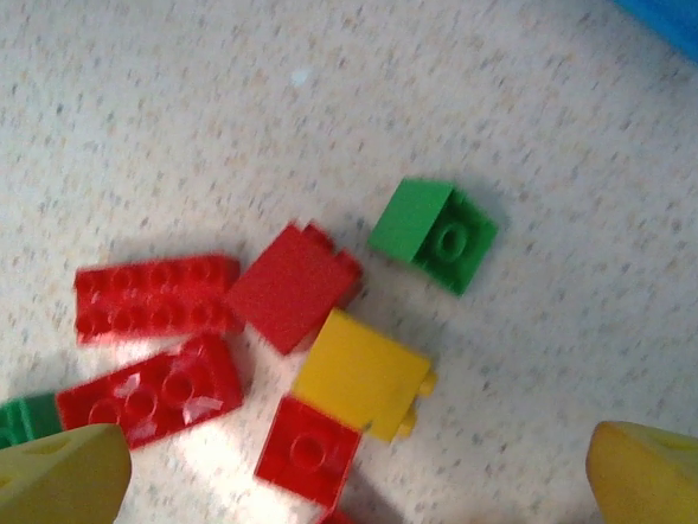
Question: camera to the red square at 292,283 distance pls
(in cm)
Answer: About 16.3 cm.

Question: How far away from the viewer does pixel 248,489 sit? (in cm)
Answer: About 18.4 cm.

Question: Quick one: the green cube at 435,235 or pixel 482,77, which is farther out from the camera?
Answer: Pixel 482,77.

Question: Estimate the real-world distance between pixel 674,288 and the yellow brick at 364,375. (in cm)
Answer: About 12.5 cm.

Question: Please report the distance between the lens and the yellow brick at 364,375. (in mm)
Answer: About 155 mm.

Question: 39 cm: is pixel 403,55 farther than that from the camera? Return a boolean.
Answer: False

